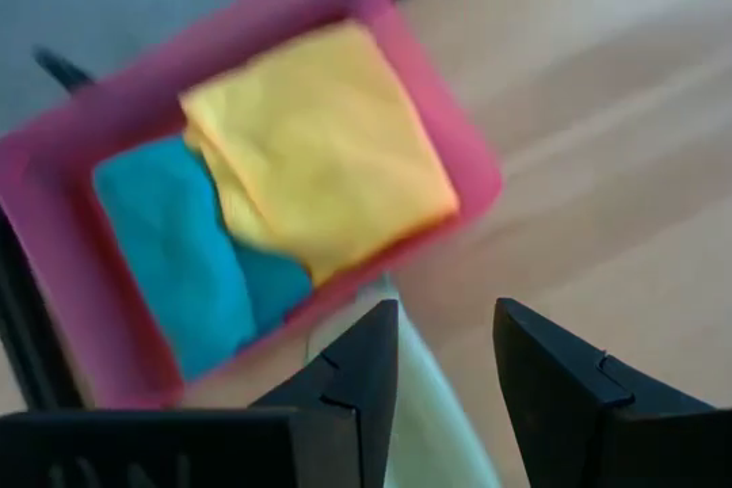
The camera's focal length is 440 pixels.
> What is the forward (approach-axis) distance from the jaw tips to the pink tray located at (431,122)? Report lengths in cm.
Roughly 22 centimeters ahead of the tips.
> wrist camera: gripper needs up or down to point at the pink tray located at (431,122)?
Up, in its own frame.
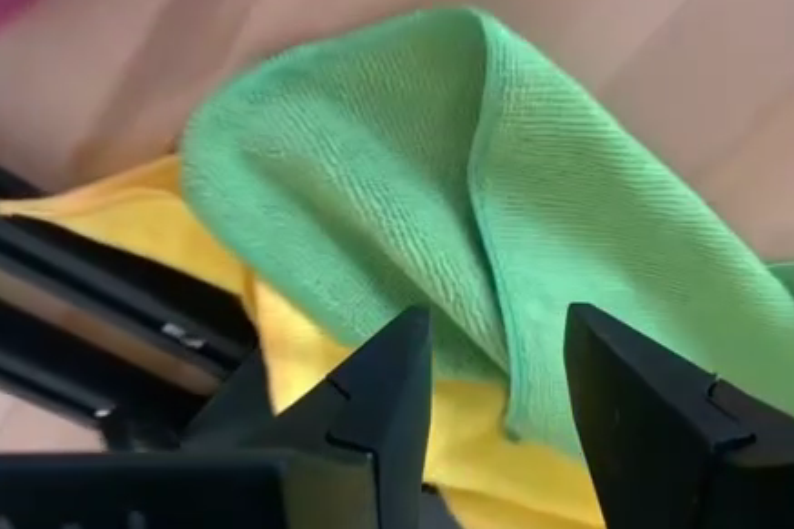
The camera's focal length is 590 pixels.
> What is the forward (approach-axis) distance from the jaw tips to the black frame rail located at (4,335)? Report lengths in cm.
Roughly 9 centimeters ahead of the tips.
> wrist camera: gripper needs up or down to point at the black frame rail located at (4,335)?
Down, in its own frame.
